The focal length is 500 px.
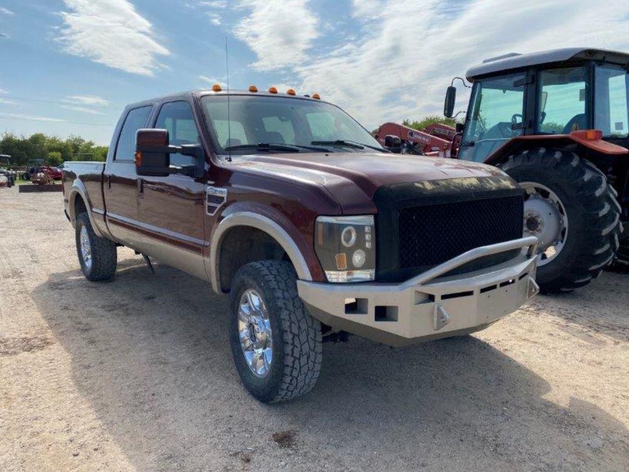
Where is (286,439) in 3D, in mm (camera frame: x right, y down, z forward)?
(-153, 1120, 2766)

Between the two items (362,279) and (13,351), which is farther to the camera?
(13,351)

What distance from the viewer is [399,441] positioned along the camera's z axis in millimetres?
2772

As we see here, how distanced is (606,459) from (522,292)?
3.21 ft

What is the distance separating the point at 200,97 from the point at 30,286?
11.0 feet

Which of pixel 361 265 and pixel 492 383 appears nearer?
pixel 361 265

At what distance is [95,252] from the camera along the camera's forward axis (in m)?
5.84

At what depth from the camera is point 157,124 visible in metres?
4.61

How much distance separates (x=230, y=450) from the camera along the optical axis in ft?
8.73

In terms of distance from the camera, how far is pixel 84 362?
3.72 meters

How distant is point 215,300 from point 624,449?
375cm

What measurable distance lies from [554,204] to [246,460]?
435 cm

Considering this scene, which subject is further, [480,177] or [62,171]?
[62,171]

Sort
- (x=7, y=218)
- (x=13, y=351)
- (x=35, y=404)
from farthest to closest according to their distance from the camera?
(x=7, y=218), (x=13, y=351), (x=35, y=404)

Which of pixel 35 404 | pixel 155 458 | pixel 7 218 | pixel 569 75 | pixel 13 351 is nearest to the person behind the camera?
pixel 155 458

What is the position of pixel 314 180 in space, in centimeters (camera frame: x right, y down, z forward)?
(0, -31, 280)

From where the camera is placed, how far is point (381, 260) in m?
2.65

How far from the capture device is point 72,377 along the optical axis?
348cm

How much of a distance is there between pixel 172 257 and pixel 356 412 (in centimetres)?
204

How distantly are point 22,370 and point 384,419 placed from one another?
2.56 metres

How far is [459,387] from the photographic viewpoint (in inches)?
134

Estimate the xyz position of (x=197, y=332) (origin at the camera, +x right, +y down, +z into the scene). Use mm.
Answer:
(-1012, 832, 4349)

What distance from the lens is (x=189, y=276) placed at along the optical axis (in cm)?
625
